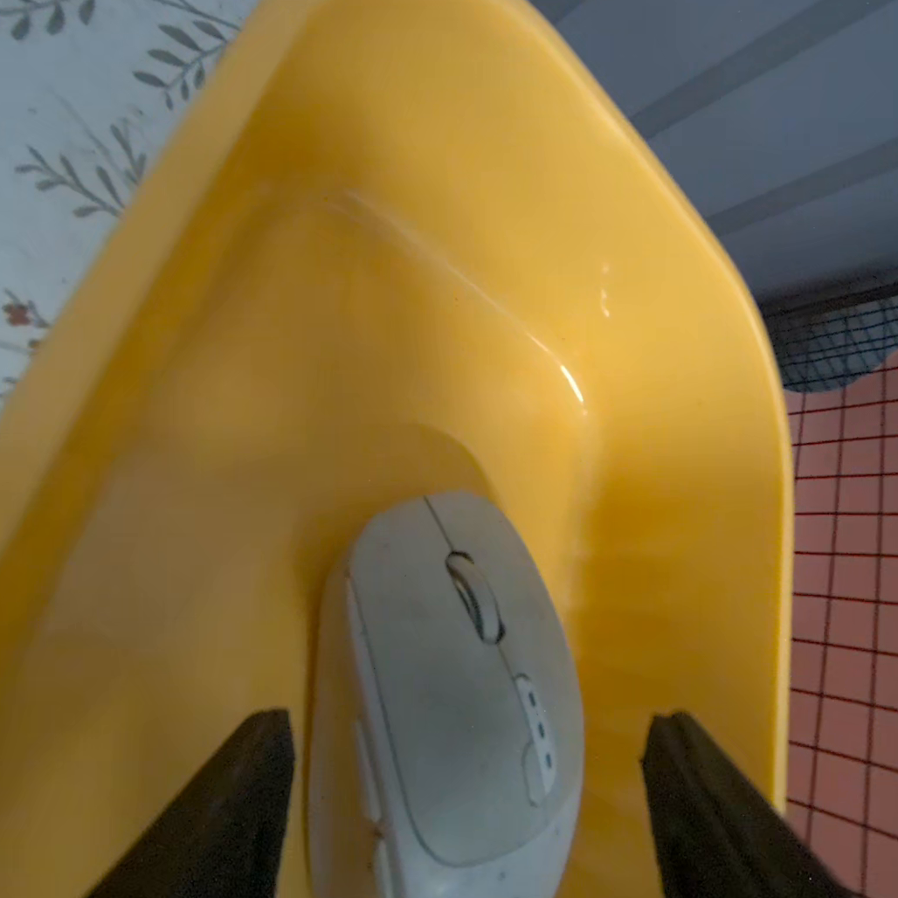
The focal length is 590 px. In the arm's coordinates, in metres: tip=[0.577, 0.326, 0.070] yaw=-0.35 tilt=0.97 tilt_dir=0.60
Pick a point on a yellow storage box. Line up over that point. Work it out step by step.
Yellow storage box: at (390, 301)
Spot straight below the gripper: (431, 727)
Error right in the picture: about 0.003 m
Error up in the picture: about 0.087 m
Picture right, in the arm's axes = (cos(yaw), sin(yaw)) = (cos(-0.35), sin(-0.35)) = (0.939, -0.343)
Picture up, in the arm's axes = (-sin(yaw), cos(yaw)) = (0.343, 0.939)
Move = error right * picture right + error up * picture up = 0.003 * (0.939, -0.343) + 0.087 * (0.343, 0.939) = (0.033, 0.081) m
Target = tip + move = (0.577, 0.326) + (0.033, 0.081) = (0.610, 0.407) m
Distance to move = sqrt(0.033^2 + 0.081^2) = 0.087 m
Lined up to begin with (within 0.02 m)? 0.087 >= 0.02, so no
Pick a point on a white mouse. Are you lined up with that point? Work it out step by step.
White mouse: at (452, 620)
Spot straight below the gripper: (431, 727)
Error right in the picture: about 0.006 m
Error up in the picture: about 0.017 m
Picture right, in the arm's axes = (cos(yaw), sin(yaw)) = (cos(-0.35), sin(-0.35)) = (0.939, -0.343)
Picture up, in the arm's axes = (-sin(yaw), cos(yaw)) = (0.343, 0.939)
Move = error right * picture right + error up * picture up = 0.006 * (0.939, -0.343) + 0.017 * (0.343, 0.939) = (0.011, 0.014) m
Target = tip + move = (0.577, 0.326) + (0.011, 0.014) = (0.588, 0.340) m
Distance to move = sqrt(0.011^2 + 0.014^2) = 0.018 m
Lined up (within 0.02 m)? 0.018 < 0.02, so yes
